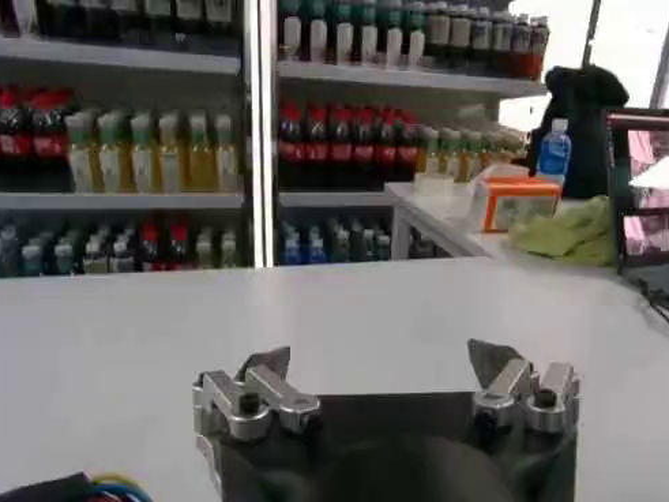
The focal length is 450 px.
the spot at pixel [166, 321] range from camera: 0.46 m
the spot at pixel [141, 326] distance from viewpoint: 0.45 m
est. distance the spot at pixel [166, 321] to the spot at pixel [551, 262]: 0.55 m
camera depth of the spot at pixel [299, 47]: 1.28 m
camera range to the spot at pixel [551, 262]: 0.67 m
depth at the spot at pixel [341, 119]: 1.34 m
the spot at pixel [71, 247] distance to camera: 1.30 m
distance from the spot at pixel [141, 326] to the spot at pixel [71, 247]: 1.00 m
